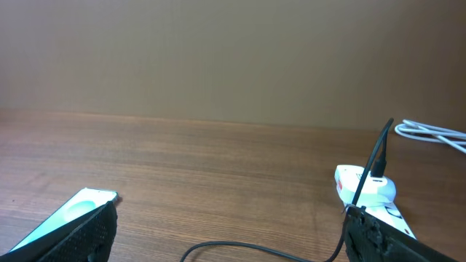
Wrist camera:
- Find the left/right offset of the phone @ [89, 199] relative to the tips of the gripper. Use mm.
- 217 mm to the left
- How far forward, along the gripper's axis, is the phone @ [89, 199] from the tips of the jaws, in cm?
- 21.0 cm
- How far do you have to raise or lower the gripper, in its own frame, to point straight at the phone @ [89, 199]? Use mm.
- 174 mm down
